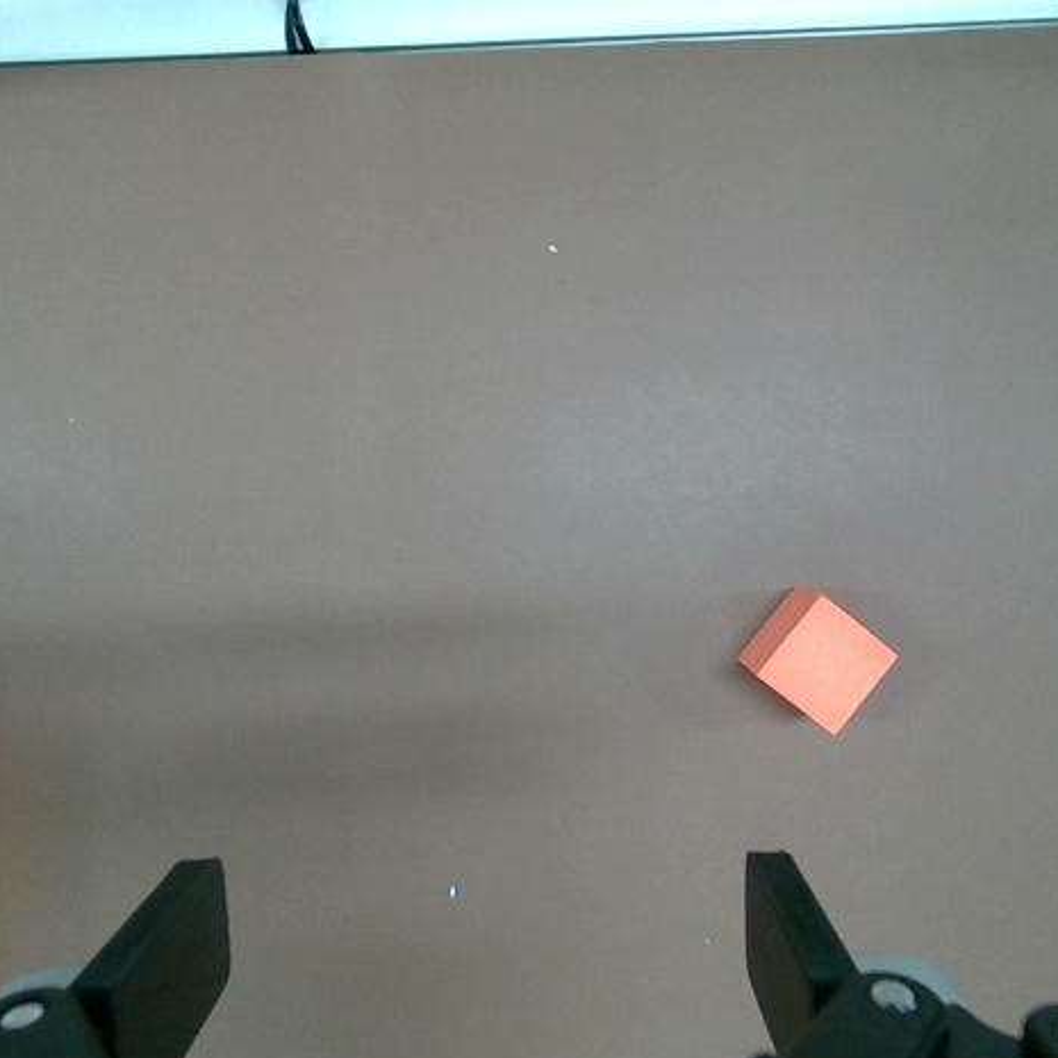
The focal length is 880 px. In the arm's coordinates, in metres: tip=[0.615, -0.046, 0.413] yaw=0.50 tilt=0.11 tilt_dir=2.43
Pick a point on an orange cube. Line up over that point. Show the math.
Orange cube: pixel (817, 660)
Where the gripper would land: (548, 632)
Offset right in the picture ≈ 0.160 m
Offset up in the picture ≈ -0.012 m
Picture right, in the arm's axes = (cos(yaw), sin(yaw)) = (cos(0.50), sin(0.50)) = (0.878, 0.479)
Picture up, in the arm's axes = (-sin(yaw), cos(yaw)) = (-0.479, 0.878)
Move = offset right × picture right + offset up × picture up = 0.160 × (0.878, 0.479) + (-0.012) × (-0.479, 0.878) = (0.146, 0.066) m
Target = tip + move = (0.615, -0.046) + (0.146, 0.066) = (0.761, 0.020) m
Distance to move = √(0.146² + 0.066²) = 0.160 m
Lined up before the move (within 0.02 m)? 0.160 ≥ 0.02, so no
